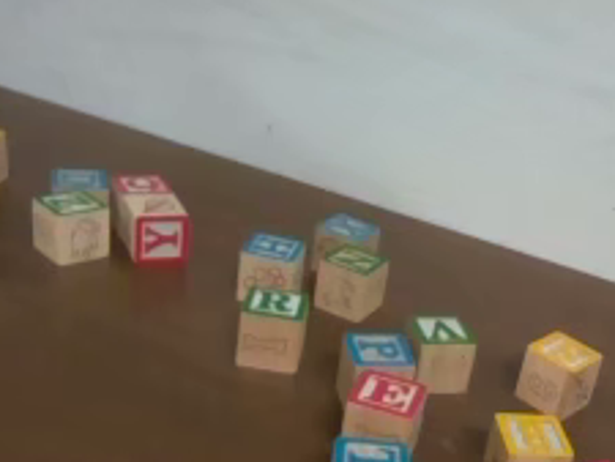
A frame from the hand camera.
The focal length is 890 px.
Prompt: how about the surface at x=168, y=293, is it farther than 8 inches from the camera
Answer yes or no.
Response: yes

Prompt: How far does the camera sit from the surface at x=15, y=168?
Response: about 25.5 inches

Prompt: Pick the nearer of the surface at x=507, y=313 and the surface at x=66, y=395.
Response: the surface at x=66, y=395

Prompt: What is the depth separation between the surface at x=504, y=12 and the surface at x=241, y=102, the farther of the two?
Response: about 4.5 inches

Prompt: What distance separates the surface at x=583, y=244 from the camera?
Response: about 23.9 inches

